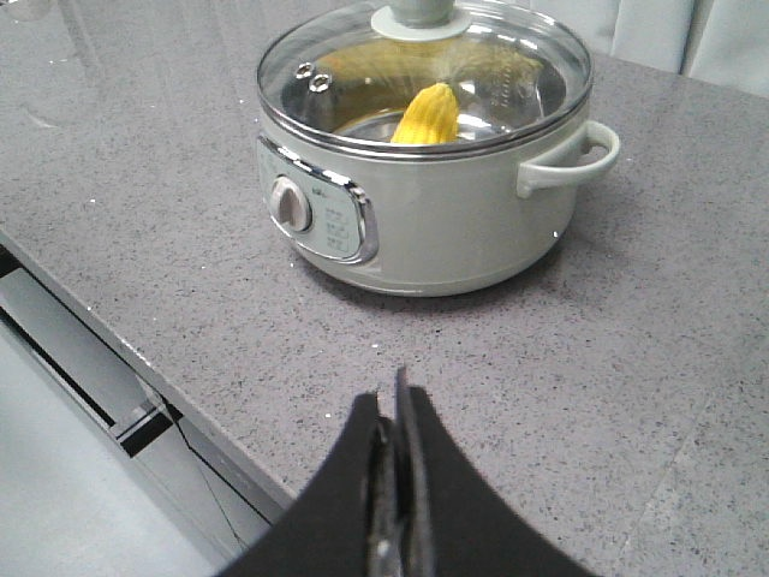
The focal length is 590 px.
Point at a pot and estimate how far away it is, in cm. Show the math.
Position in the image: (447, 216)
Endpoints: (258, 150), (619, 144)
Size in pixels = √((619 - 258)² + (150 - 144)²) = 361 px
True size ≈ 23.4 cm
Depth = focal length × true size / size in pixels = 590 × 23.4 / 361 = 38.2 cm
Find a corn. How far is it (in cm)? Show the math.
Position in the image: (428, 123)
Endpoints: (404, 113), (458, 113)
Size in pixels = 458 - 404 = 54 px
True size ≈ 4.3 cm
Depth = focal length × true size / size in pixels = 590 × 4.3 / 54 = 47.0 cm
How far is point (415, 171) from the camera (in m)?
0.346
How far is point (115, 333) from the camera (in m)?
0.439
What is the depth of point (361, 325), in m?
0.432
